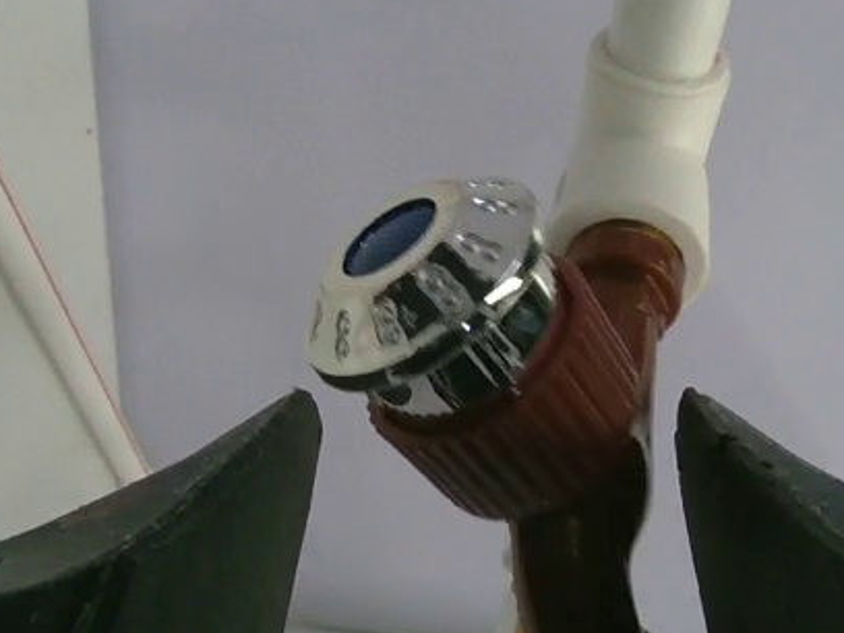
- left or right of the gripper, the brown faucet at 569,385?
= right
